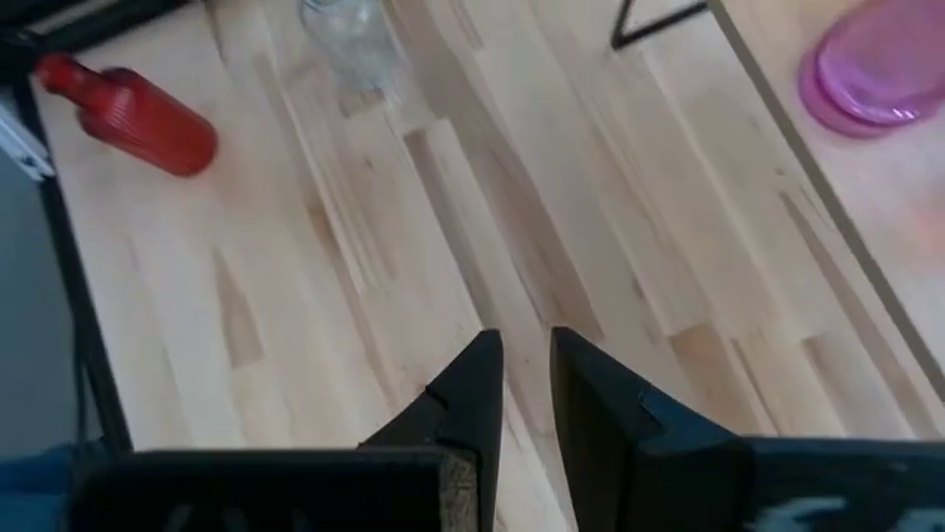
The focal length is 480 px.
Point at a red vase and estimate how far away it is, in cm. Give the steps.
Position in the image: (133, 116)
Edges: (109, 144), (142, 78)
Span in the image = sqrt((142 - 109)**2 + (144 - 78)**2) = 74 px
True span ~ 5.6 cm
Depth = focal length * true span / span in the image = 480 * 5.6 / 74 = 36.3 cm
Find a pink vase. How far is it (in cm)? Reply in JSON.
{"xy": [874, 65], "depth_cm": 23.1}
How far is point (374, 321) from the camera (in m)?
0.405
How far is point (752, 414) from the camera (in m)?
0.368
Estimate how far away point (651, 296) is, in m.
0.389
